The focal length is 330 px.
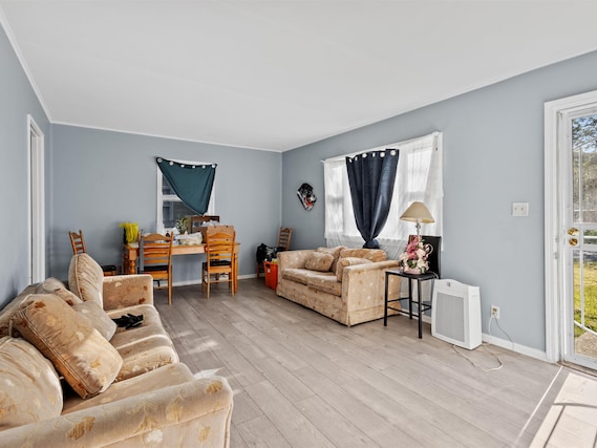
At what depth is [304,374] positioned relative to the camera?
255cm

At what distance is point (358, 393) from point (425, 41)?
8.59 ft

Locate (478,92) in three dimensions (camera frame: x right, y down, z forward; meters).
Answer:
(1.81, -1.31, 3.28)

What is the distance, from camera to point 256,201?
6.40 metres

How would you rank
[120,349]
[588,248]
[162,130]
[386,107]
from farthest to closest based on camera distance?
1. [162,130]
2. [386,107]
3. [588,248]
4. [120,349]

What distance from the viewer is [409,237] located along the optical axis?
3747 millimetres

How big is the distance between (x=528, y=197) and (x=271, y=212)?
4491 millimetres

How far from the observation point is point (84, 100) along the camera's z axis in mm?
3731

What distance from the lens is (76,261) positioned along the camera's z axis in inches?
93.5

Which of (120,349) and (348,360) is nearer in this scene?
(120,349)

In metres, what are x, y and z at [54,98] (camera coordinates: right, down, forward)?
(-2.76, -1.42, 3.66)

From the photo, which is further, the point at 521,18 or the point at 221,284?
the point at 221,284

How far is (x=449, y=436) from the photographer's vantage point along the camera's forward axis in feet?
6.00

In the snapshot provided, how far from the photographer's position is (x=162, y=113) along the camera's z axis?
421cm

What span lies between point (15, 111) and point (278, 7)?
2.18 m

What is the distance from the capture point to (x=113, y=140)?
200 inches

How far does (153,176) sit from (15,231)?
306 cm

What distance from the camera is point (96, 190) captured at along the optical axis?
4.98 metres

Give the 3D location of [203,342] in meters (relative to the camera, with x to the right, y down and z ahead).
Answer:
(-0.94, 1.16, 3.19)

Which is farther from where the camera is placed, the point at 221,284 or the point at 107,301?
the point at 221,284

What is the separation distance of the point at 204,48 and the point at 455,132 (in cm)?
263

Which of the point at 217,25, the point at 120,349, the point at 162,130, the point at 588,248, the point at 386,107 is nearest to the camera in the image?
the point at 120,349

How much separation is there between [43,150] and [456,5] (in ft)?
14.4
